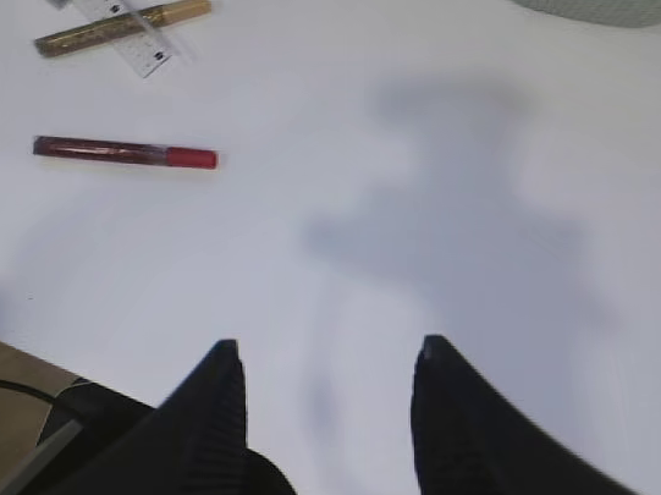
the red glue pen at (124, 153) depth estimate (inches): 16.3
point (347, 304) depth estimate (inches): 15.5
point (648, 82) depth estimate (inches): 15.7
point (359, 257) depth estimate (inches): 15.7
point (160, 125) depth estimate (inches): 16.8
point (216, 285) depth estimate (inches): 15.9
